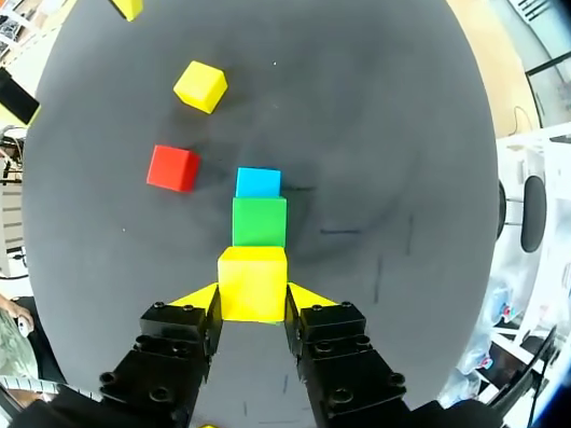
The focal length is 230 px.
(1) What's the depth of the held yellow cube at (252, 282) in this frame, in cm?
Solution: The z-distance from the camera to the held yellow cube at (252, 282) is 9.7 centimeters.
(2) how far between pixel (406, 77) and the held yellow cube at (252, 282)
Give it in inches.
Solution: The segment joining pixel (406, 77) and the held yellow cube at (252, 282) has a length of 9.6 inches.
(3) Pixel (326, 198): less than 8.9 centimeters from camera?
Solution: No.
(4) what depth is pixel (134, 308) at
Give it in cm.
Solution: Pixel (134, 308) is at a depth of 18.1 centimeters.
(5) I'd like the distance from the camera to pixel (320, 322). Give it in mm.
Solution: Measured from the camera, pixel (320, 322) is 67 millimeters away.
